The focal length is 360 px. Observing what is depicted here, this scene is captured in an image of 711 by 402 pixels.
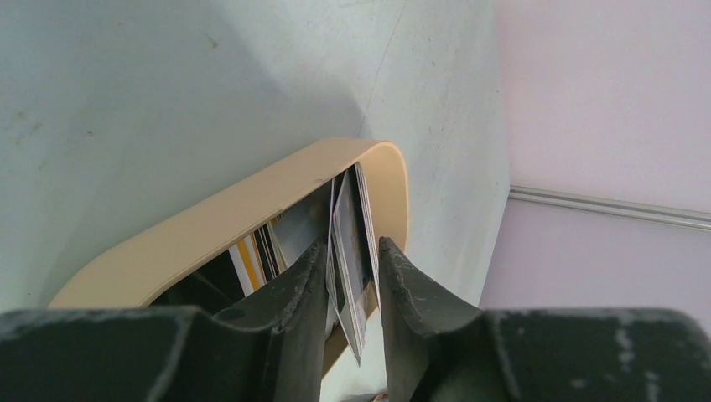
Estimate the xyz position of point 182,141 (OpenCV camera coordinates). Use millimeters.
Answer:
(-69, -24, 141)

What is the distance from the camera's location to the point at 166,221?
5.23 inches

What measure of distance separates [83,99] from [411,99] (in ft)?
0.82

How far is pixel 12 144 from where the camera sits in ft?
0.33

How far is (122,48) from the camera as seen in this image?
118 millimetres

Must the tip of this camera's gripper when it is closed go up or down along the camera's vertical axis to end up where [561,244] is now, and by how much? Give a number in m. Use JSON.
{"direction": "down", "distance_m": 0.081}

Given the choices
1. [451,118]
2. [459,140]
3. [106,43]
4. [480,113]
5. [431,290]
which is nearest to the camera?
[431,290]

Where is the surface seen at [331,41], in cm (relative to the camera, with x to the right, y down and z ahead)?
(-1.5, -9.3, 20.8)

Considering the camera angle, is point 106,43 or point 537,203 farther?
point 537,203

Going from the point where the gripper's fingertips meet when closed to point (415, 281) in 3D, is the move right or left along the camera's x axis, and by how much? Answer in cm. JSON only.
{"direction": "right", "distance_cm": 1.7}

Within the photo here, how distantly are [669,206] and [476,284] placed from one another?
0.42 metres

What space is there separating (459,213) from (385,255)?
1.362 ft

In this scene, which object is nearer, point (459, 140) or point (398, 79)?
point (398, 79)

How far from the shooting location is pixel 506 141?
2.379 ft

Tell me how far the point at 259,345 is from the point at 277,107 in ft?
0.50

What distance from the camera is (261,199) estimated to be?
0.461 feet

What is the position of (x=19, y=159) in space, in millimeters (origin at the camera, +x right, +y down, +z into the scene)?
(-95, -12, 101)

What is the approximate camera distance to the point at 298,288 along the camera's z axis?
0.298 ft

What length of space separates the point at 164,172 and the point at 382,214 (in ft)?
0.45

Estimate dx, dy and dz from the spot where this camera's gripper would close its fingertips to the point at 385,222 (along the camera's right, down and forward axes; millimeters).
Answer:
(20, -4, 91)

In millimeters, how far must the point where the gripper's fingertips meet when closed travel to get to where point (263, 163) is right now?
66

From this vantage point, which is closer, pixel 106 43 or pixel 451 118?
pixel 106 43

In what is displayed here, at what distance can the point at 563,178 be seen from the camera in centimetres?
76.8

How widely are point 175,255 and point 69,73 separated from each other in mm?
63

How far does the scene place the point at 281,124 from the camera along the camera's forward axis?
0.608 ft

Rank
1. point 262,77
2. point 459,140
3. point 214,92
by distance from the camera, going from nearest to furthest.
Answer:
point 214,92
point 262,77
point 459,140

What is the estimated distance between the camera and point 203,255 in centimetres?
10.9
